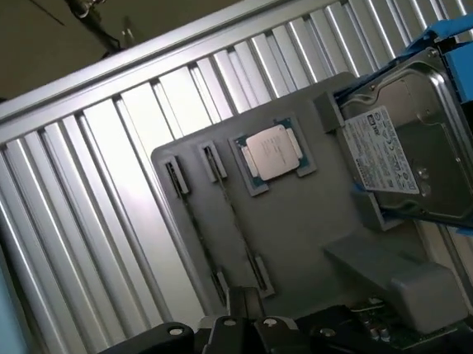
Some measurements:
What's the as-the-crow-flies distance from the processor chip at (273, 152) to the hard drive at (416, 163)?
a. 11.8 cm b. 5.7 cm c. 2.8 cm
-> a
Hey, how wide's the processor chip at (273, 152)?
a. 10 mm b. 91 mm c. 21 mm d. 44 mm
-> d
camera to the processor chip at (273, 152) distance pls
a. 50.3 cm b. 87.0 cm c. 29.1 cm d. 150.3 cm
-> c
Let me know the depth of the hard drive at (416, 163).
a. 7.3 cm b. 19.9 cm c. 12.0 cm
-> b
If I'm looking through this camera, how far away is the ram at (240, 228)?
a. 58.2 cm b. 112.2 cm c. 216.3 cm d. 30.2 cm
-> d
